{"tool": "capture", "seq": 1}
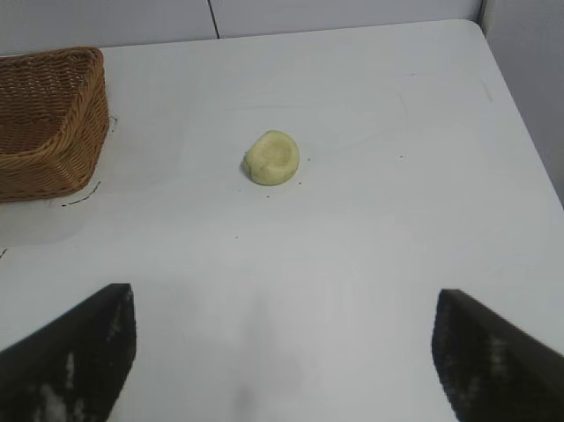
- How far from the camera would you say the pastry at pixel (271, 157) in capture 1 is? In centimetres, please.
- 47.4 cm or so.
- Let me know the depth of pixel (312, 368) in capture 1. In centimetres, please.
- I'd estimate 34.4 cm.
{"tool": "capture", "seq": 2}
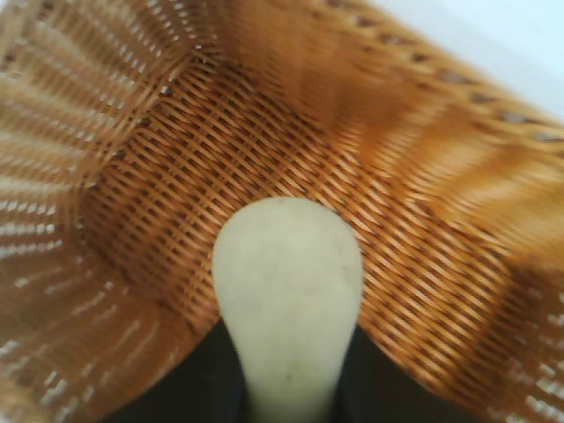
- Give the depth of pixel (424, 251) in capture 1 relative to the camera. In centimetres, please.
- About 40.8 cm from the camera.
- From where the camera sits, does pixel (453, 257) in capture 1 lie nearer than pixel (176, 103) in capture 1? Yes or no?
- yes
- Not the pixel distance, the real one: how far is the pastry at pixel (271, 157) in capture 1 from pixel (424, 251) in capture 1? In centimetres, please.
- Straight line: 17.9 cm.
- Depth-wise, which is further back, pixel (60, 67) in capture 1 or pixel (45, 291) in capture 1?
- Pixel (60, 67) in capture 1 is further away.
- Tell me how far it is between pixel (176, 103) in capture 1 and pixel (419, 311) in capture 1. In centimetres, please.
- About 41.1 cm, straight-line.
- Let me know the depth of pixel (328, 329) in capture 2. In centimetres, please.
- It's roughly 8.3 cm from the lens.
